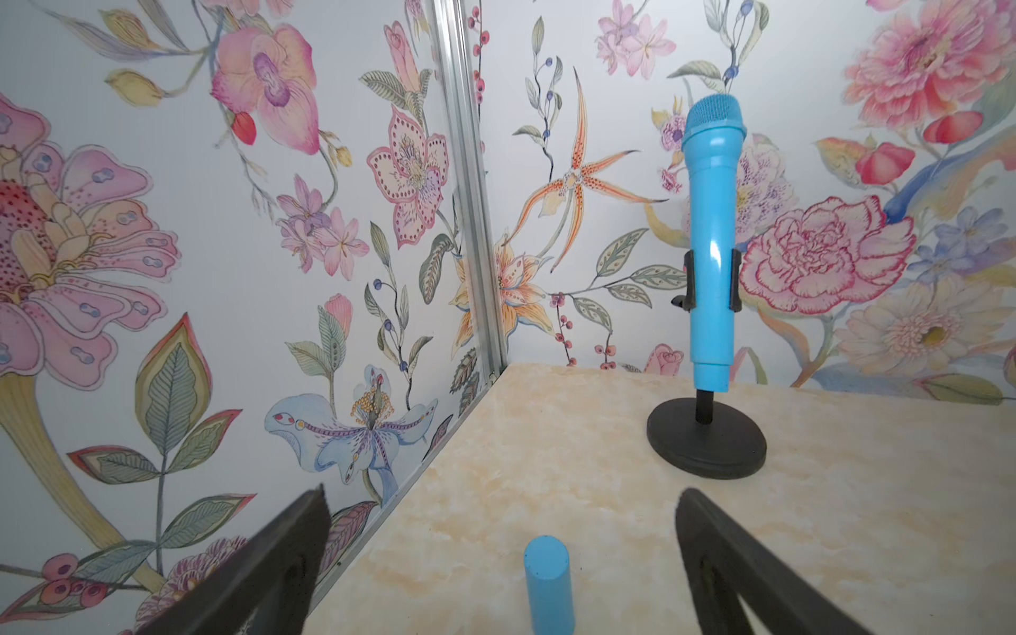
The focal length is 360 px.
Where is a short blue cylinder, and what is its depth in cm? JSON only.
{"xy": [548, 563], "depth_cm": 22.4}
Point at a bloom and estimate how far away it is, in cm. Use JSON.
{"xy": [831, 254], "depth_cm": 41.8}
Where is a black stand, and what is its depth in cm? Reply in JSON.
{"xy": [704, 435], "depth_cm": 36.8}
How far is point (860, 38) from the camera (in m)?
0.358
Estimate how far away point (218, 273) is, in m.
0.271
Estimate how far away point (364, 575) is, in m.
0.295
